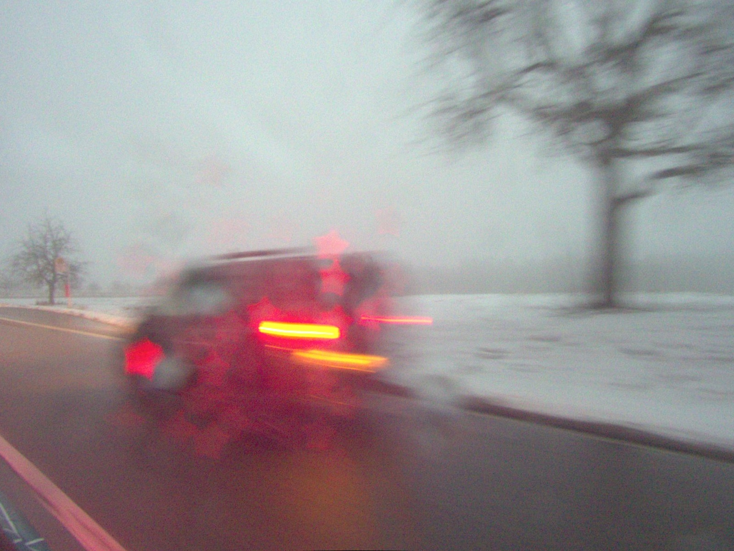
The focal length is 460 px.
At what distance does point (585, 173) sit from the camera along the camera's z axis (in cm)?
959

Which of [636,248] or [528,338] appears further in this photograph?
[636,248]

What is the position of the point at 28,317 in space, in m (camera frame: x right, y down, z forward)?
(-17.70, 2.15, 23.69)

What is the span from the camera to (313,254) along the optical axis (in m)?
4.13

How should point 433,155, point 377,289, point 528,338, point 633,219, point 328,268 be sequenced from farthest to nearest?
point 633,219 → point 528,338 → point 328,268 → point 377,289 → point 433,155

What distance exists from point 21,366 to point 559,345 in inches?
409

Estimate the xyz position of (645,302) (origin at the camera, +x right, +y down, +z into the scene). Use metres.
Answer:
(5.64, 0.53, 9.34)

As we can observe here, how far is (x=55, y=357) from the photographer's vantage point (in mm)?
10128

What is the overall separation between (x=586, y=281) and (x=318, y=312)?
292 inches

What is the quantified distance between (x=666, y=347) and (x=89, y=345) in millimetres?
13071

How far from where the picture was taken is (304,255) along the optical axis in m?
4.09

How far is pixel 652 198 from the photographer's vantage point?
9.25 meters

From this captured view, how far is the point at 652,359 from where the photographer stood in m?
7.27

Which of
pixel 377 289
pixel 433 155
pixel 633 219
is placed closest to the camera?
pixel 433 155

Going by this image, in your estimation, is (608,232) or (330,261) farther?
(608,232)

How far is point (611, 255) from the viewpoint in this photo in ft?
29.6

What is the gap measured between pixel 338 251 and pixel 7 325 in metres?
22.0

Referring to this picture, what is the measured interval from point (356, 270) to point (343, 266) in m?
0.13

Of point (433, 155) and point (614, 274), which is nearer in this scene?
point (433, 155)

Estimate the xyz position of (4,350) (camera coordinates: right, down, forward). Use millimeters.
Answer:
(-9155, 1847, 11439)

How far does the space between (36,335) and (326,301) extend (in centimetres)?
1566

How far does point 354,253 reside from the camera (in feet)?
12.1

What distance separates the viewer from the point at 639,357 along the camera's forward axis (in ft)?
24.2
